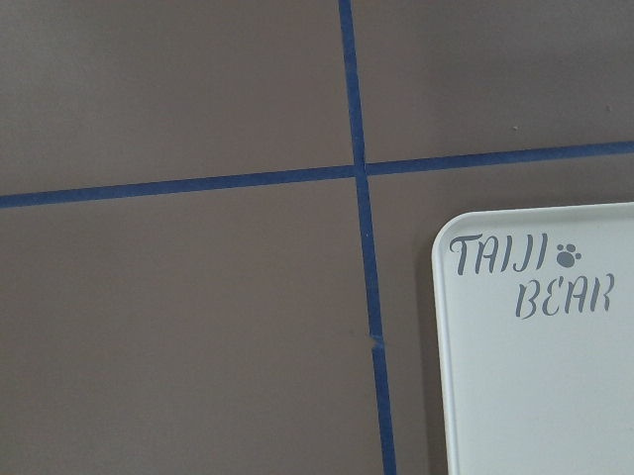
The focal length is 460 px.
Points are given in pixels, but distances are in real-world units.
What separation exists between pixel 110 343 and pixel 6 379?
0.085 m

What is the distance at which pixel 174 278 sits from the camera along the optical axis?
362mm

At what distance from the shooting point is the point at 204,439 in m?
0.356

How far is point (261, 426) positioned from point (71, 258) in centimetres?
19.8

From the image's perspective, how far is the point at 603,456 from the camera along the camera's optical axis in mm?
356

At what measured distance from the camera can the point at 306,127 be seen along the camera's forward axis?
369mm

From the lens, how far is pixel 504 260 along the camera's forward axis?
363 mm

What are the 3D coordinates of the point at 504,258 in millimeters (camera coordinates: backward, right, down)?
(-363, 148, 15)

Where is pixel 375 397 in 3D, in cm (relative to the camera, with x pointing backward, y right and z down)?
(-36.0, 4.6, 12.3)

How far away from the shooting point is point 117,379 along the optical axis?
1.174 feet

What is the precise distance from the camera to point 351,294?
0.363 meters

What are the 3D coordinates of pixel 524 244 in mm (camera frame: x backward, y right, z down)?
(-364, 164, 4)

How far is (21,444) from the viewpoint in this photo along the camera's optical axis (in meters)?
0.354

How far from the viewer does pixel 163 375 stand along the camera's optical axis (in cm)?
35.8

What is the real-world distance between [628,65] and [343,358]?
33.3 cm

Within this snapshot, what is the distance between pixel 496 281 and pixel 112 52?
1.169 feet

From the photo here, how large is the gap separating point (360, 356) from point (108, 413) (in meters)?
0.200

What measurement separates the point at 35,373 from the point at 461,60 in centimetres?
41.9
